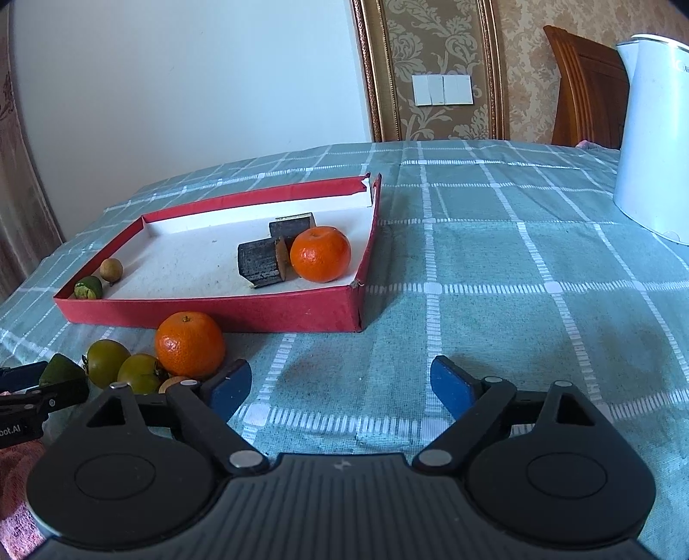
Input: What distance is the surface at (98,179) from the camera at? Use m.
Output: 0.836 m.
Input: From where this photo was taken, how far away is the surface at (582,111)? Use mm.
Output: 655 mm.
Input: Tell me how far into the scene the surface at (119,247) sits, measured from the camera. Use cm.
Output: 33.1 cm.
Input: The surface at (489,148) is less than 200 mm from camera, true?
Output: No.
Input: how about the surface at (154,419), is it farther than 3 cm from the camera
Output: Yes.
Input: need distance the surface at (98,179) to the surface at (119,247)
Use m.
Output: 0.827 m.
